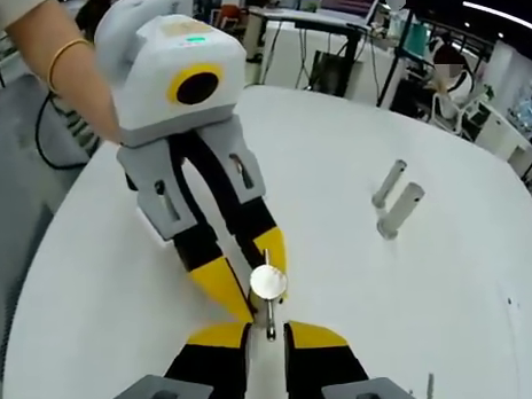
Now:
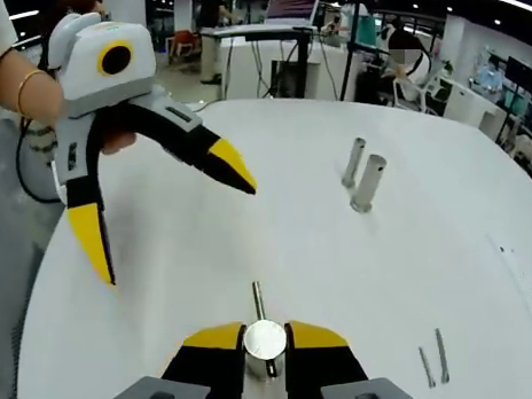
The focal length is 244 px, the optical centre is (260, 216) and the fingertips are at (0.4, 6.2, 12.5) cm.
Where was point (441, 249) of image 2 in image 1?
[454, 291]
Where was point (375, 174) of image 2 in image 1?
[410, 203]
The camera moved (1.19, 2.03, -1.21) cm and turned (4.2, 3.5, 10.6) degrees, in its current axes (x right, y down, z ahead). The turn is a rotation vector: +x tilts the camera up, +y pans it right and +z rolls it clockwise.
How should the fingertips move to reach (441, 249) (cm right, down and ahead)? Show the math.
Match in image 1: (454, 291)
Lens distortion: too large to triangulate
Depth: about 21.8 cm
Right of the camera: about 20.6 cm
Down from the camera: about 3.7 cm
Offset = (right, down, depth) - fingertips = (20.6, 3.7, 21.8) - (0.4, 6.2, 12.5) = (20.2, -2.5, 9.3) cm
If I closed now, would that point be between the fingertips? no
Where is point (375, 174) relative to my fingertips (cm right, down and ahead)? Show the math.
Match in image 1: (410, 203)
Lens distortion: large, but it has little effect on this depth
Corrected for the turn = (410, 203) rotated by (-4.2, -3.5, -10.6) degrees = (386, 196)
Shift in y = 196 - 174 = 22 px
Pixels from centre = 196 - 216 = -20 px
Depth = (focal length * move down - pixels from centre * move ahead) / shift = (244 * 2.03 - (-20) * (-1.21)) / 22 = (495.32 - 24.2) / 22 = 471.12 / 22 = 21.4 cm
Right of the camera: about 11.1 cm
Down from the camera: about -4.1 cm
Offset = (right, down, depth) - fingertips = (11.1, -4.1, 21.4) - (0.4, 6.2, 12.5) = (10.7, -10.3, 8.9) cm
If I closed now, would that point be between the fingertips? no
